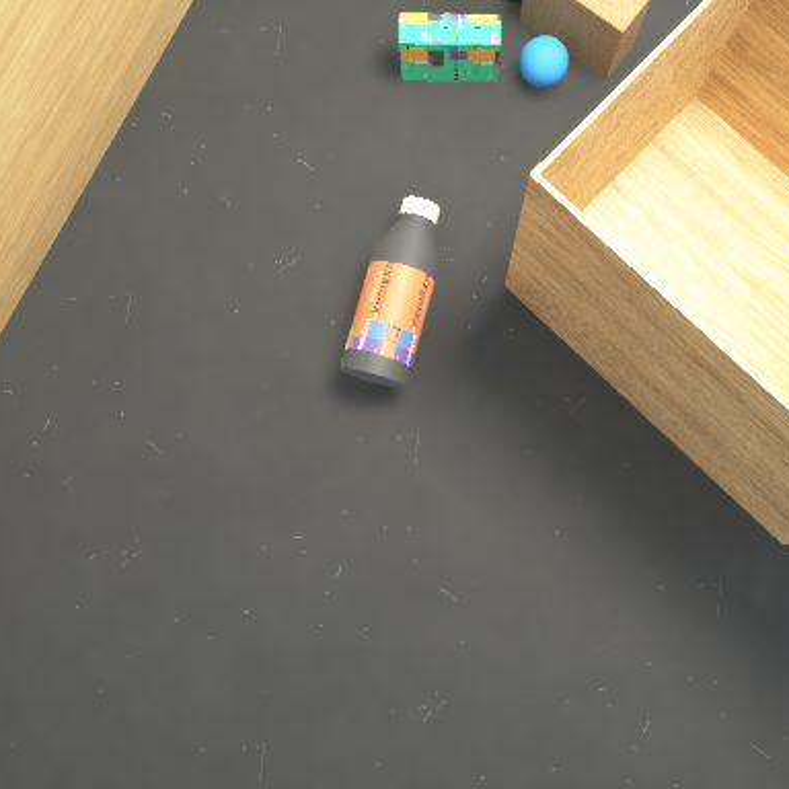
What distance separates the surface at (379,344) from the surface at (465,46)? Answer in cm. 24.5
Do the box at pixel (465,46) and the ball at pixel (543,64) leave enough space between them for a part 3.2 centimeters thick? no
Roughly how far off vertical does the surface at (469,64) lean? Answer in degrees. 0
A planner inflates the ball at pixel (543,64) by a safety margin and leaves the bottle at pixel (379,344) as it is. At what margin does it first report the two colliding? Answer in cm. 13.5
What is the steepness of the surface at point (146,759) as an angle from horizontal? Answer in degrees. 0
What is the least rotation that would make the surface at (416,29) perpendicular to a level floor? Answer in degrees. 90
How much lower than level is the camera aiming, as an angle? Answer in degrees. 81
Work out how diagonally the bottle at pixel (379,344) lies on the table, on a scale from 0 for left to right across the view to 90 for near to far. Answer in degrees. 74
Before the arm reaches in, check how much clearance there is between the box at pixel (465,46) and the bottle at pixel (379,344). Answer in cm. 11.6
